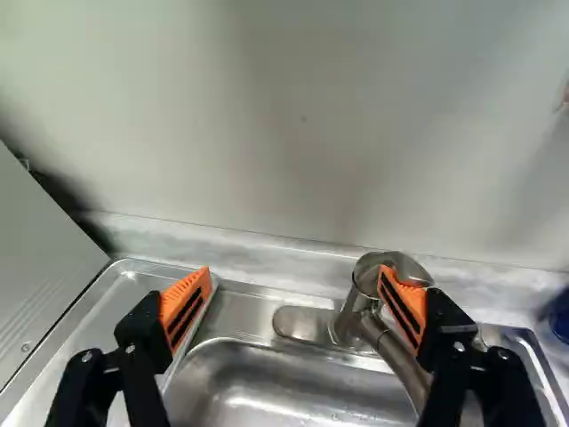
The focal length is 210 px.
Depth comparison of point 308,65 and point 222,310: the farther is point 222,310.
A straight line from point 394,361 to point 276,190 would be twenty-five centimetres long.
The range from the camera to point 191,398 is thirty-six centimetres.
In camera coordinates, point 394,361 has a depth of eighteen centimetres.
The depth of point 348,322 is thirty centimetres.
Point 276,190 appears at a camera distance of thirty-two centimetres.
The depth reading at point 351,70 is twenty-one centimetres.
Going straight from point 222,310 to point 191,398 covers fifteen centimetres.
